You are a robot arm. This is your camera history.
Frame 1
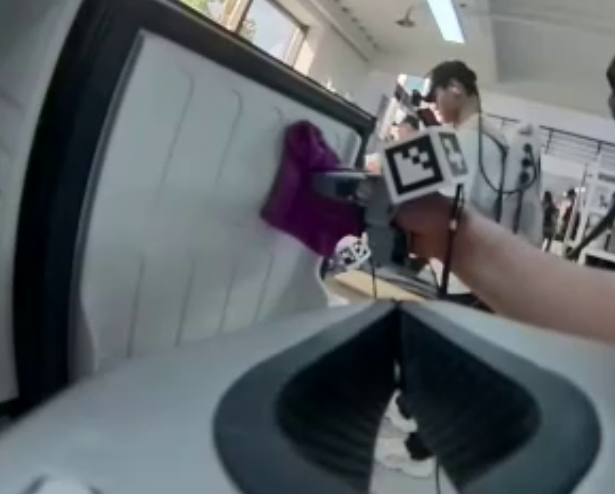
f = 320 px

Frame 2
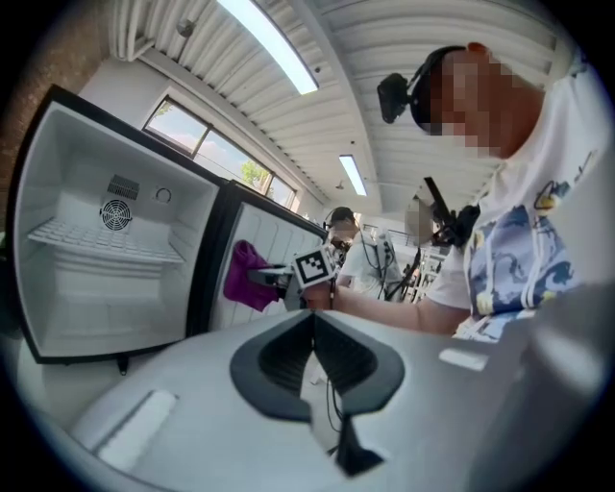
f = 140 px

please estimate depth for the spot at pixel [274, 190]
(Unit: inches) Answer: 131.9 in
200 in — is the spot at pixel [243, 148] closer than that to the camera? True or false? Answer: true
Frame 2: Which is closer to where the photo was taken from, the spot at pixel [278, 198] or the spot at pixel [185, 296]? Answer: the spot at pixel [185, 296]
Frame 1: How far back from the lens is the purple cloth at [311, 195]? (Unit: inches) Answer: 16.5 in
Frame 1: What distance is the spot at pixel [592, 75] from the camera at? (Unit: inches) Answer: 81.1 in
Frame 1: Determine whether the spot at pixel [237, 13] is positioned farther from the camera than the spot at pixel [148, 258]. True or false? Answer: true
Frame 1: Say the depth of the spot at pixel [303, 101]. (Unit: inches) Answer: 14.3 in
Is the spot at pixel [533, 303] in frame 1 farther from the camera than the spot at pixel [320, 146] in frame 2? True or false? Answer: false
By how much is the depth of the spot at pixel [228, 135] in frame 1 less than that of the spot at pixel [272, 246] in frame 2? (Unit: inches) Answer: 2.9 in
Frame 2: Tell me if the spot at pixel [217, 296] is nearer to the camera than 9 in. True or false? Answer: false
